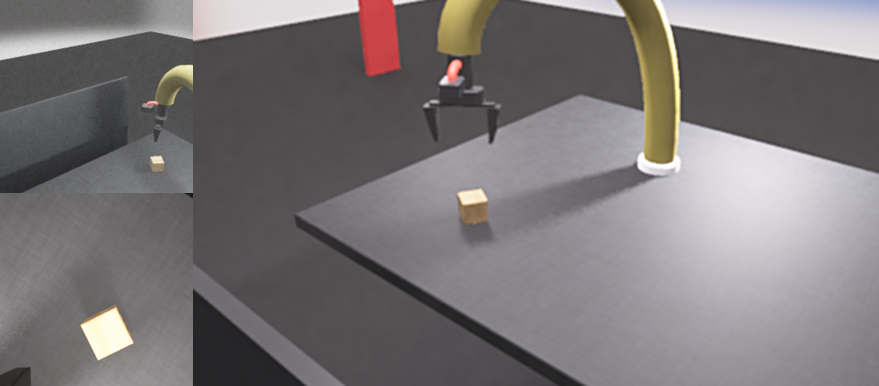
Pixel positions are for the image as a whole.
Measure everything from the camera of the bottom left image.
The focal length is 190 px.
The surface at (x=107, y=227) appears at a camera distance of 25.8 cm.
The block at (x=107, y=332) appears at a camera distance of 21.3 cm.
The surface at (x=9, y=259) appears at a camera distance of 27.4 cm.
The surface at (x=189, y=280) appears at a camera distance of 24.5 cm.
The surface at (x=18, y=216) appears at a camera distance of 27.2 cm.
